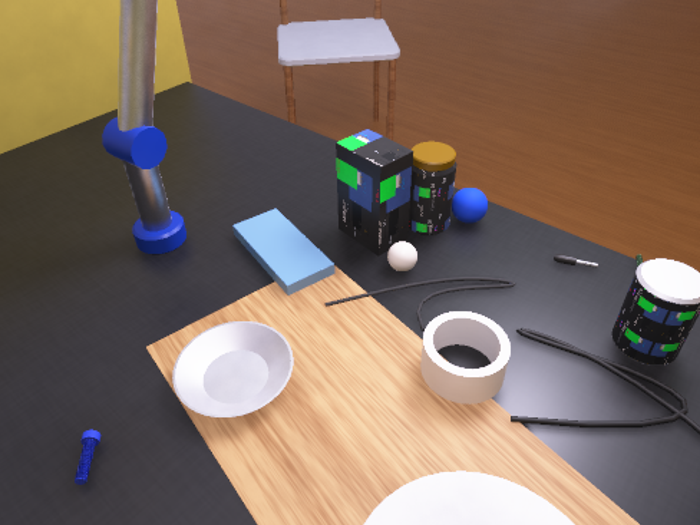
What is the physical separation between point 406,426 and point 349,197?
0.350 metres

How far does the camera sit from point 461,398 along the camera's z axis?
632mm

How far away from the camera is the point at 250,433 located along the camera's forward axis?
61.1 centimetres

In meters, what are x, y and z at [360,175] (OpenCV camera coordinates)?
(0.015, -0.123, 0.775)

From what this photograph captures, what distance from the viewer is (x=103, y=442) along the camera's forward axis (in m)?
0.606

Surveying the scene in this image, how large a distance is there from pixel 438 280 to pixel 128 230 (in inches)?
19.85

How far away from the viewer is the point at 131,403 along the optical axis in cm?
64.3

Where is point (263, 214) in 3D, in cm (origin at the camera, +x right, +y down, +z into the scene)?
(-14.0, -7.8, 88.5)

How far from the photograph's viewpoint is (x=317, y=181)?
3.268 ft

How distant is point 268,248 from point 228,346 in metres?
0.179

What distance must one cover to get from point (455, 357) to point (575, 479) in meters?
0.182

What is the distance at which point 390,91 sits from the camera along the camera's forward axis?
2026 mm

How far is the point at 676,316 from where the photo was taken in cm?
61.8

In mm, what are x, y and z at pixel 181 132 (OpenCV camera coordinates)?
(-358, -276, 1149)

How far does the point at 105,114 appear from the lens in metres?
1.225

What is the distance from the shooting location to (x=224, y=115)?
3.964 ft
